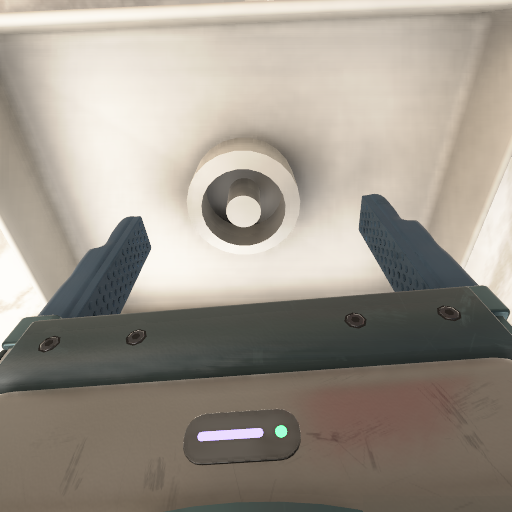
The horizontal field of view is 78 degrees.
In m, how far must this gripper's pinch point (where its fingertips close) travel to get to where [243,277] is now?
0.07

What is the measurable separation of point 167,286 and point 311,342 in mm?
180

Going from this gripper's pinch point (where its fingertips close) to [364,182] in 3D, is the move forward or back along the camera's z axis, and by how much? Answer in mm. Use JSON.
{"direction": "forward", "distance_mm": 24}

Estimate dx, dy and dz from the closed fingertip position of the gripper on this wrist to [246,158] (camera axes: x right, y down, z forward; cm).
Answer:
(-0.2, -3.0, -1.2)

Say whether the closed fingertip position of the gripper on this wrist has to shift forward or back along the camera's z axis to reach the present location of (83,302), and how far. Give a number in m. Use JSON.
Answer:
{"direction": "back", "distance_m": 0.057}

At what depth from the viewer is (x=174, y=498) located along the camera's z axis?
0.148 ft

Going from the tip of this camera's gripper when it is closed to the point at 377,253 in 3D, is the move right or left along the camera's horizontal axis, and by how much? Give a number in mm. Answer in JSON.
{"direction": "right", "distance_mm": 56}

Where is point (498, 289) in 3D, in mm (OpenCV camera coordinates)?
(185, 26, 240)

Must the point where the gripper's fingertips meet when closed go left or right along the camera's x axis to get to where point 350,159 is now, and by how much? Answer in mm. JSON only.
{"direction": "right", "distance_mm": 56}

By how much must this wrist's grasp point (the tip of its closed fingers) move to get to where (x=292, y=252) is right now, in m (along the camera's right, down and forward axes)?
(0.027, 0.015, 0.051)

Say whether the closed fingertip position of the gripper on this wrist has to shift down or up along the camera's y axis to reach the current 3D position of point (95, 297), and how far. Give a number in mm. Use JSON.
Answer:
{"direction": "down", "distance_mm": 32}

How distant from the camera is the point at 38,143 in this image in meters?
0.17

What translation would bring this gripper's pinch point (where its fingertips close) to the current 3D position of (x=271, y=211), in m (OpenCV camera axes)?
(0.011, -0.010, 0.027)

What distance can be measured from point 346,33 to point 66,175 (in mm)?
166

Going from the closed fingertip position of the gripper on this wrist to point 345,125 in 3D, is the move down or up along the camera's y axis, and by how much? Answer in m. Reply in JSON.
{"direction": "up", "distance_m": 0.053}

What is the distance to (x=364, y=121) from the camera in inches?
6.61

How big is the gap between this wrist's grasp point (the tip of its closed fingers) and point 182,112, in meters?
0.07

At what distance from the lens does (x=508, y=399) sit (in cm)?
5.2

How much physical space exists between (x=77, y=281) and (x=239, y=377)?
8.3 centimetres

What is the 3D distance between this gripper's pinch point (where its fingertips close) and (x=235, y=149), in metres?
0.04
